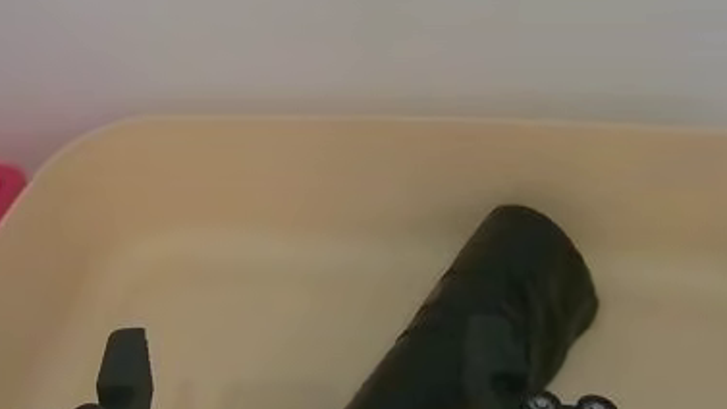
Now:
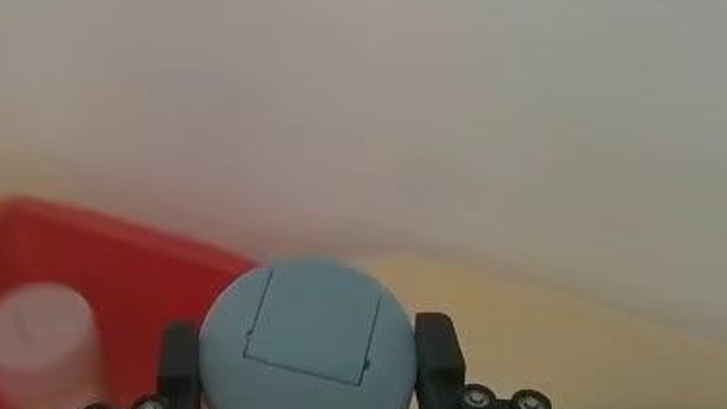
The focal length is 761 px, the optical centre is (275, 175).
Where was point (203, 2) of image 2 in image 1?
out of view
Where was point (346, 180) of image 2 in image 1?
[21, 56]
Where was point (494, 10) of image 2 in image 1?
out of view
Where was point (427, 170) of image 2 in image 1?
[86, 19]
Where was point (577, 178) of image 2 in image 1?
out of view
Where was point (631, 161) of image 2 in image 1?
out of view
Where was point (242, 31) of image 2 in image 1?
out of view
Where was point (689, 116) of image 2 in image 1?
out of view
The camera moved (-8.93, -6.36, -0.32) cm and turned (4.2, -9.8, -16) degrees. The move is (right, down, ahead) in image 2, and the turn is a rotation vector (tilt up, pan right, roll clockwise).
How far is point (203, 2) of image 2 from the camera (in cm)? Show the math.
Same point in image 1: out of view, so can't triangulate
Estimated depth ≈ 42.1 cm
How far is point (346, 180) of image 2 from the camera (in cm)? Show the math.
Same point in image 1: (21, 56)
Lens distortion: small
With the camera's turn undone = (21, 56) rotated by (-4.2, 9.8, 16) degrees = (192, 71)
Disparity in x = 192 − 346 = -154 px
Pixels from centre = 192 − 275 = -83 px
Depth = (focal length × move right − pixels from centre × move ahead) ÷ disparity = (761 × (-8.93) − (-83) × (-0.32)) ÷ (-154) = (-6795.73 − 26.56) ÷ (-154) = -6822.29 ÷ (-154) = 44.3 cm
